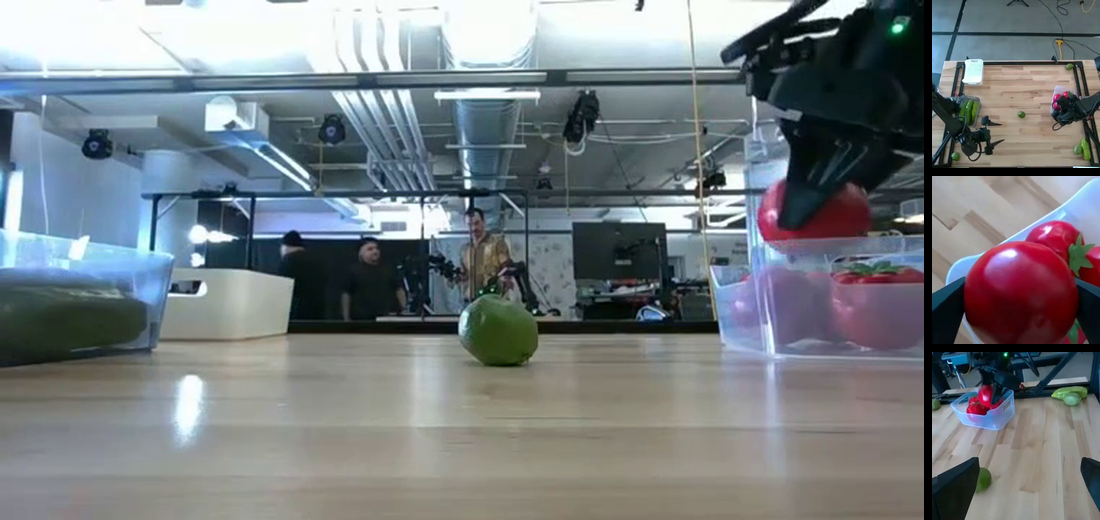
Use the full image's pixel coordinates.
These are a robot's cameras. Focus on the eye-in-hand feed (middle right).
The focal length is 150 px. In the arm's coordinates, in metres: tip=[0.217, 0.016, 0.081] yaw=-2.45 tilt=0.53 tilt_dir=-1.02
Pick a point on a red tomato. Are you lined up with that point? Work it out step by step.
Red tomato: pixel (1020, 292)
Spot straight below the gripper: (1021, 286)
Gap right in the image ≈ -0.006 m
Gap up in the image ≈ -0.003 m
Image right, in the arm's axes = (cos(yaw), sin(yaw)) = (cos(-2.45), sin(-2.45)) = (-0.770, -0.638)
Image up, in the arm's axes = (-sin(yaw), cos(yaw)) = (0.638, -0.770)
Move = gap right * image right + gap up * image up = -0.006 * (-0.770, -0.638) + (-0.003) * (0.638, -0.770) = (0.003, 0.006) m
Goal = tip + move = (0.217, 0.016) + (0.003, 0.006) = (0.220, 0.022) m
Length of the move = sqrt(0.003^2 + 0.006^2) = 0.007 m
Lined up (within 0.02 m)? 0.007 < 0.02, so yes
